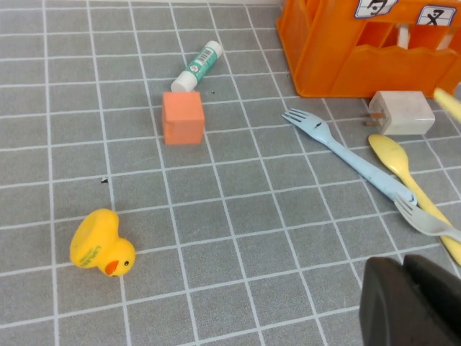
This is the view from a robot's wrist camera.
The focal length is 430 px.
The yellow duck located at (96,245) appears at a camera distance of 32.0 cm.
Measured across, the yellow duck located at (96,245) comes to 4.7 cm.
The real-world distance between the yellow duck located at (96,245) and the blue fork located at (310,122) is approximately 25.9 cm.
